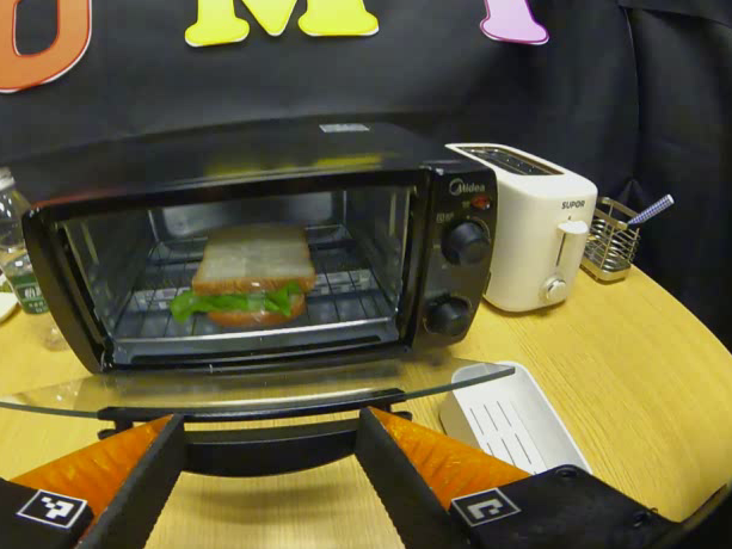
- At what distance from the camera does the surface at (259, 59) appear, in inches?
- The depth is 20.3 inches.
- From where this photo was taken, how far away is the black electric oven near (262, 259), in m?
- Approximately 0.303 metres.
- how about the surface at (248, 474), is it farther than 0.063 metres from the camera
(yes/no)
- Yes
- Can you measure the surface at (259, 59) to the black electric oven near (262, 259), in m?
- Somewhere around 0.447 metres.
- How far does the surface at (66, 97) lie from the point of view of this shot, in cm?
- Depth: 42.4 centimetres.
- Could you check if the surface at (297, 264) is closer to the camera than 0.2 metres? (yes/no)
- No
